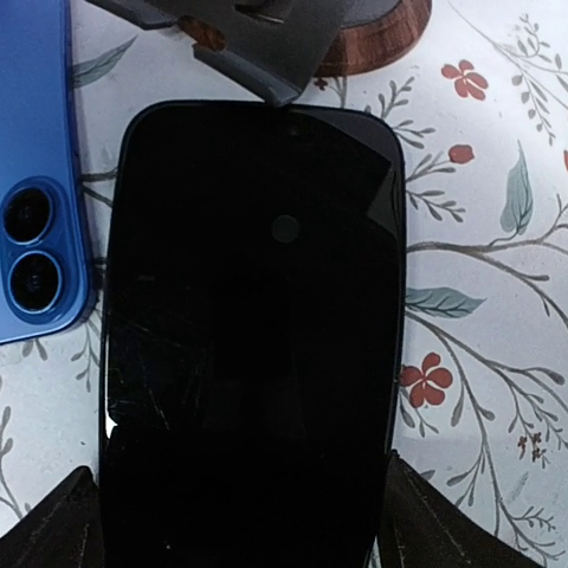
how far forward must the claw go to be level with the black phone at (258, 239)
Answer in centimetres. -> 3
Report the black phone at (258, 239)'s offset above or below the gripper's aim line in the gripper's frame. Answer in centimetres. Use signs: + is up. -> 6
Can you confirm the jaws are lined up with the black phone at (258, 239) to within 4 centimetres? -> no
